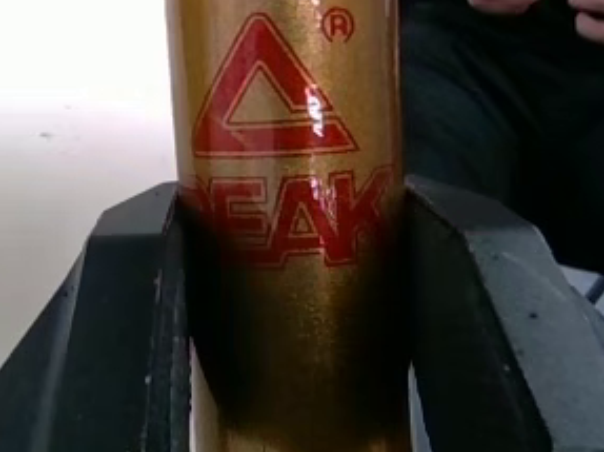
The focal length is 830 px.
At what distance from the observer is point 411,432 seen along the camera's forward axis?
0.10 meters

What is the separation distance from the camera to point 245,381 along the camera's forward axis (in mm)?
90

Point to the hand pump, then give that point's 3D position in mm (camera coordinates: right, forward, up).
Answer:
[287,97], at (-1, 83, 13)

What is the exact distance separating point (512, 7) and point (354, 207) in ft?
2.59

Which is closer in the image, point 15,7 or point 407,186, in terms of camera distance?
point 407,186

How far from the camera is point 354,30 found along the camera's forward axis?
0.09 metres

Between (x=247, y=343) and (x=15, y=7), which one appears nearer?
(x=247, y=343)

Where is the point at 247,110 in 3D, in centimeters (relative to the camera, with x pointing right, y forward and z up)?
(-0.6, 8.3, 1.2)

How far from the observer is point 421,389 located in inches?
3.55

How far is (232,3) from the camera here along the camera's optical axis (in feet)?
0.27

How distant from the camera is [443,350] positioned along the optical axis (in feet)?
0.27

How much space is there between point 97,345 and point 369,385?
0.03 meters

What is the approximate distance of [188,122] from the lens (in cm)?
8.7

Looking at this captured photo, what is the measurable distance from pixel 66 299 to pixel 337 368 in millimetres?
30

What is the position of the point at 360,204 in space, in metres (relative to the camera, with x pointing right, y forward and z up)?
(0.006, 0.087, 0.002)

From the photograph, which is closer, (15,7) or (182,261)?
(182,261)

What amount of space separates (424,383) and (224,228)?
26 millimetres

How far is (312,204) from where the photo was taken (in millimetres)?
85
